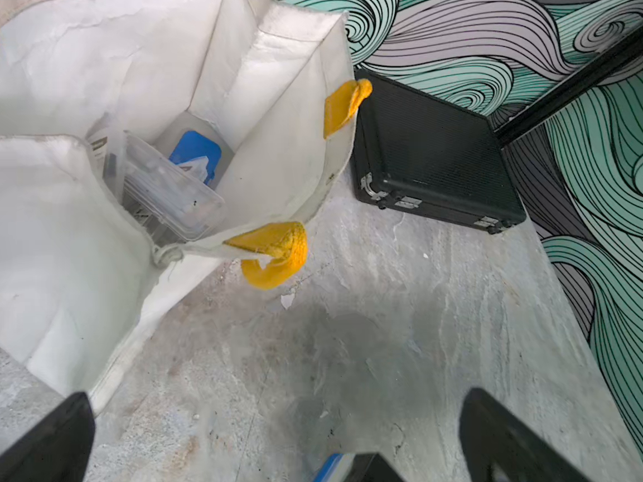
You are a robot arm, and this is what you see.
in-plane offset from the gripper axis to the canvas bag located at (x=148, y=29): left 107 mm; up 58 mm
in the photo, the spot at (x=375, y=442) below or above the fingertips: below
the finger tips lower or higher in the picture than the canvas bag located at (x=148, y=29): lower
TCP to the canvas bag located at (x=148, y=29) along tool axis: 273 mm
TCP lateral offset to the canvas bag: left 107 mm
